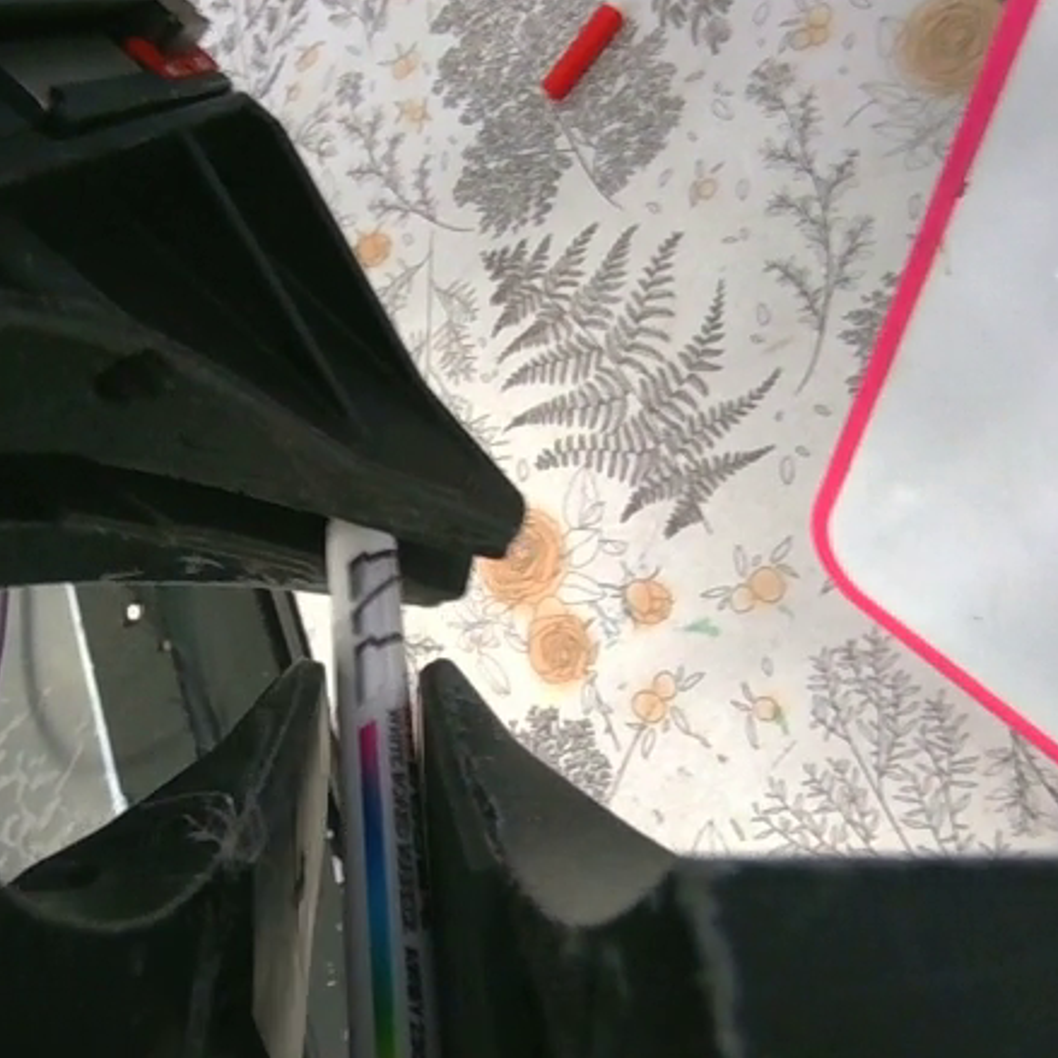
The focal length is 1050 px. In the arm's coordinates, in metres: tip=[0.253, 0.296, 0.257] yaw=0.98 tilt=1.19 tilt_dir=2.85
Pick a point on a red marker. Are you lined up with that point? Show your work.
Red marker: pixel (596, 34)
Going straight down, the gripper lands at: (821, 740)
Gap right in the picture ≈ -0.059 m
Gap up in the picture ≈ 0.291 m
Picture right, in the arm's axes = (cos(yaw), sin(yaw)) = (cos(0.98), sin(0.98)) = (0.557, 0.830)
Picture up, in the arm's axes = (-sin(yaw), cos(yaw)) = (-0.830, 0.557)
Move = gap right · picture right + gap up · picture up = -0.059 · (0.557, 0.830) + 0.291 · (-0.830, 0.557) = (-0.274, 0.113) m
Target = tip + move = (0.253, 0.296) + (-0.274, 0.113) = (-0.021, 0.409) m
Distance to move = √((-0.274)² + 0.113²) = 0.296 m
Lined up (within 0.02 m)? 0.296 ≥ 0.02, so no
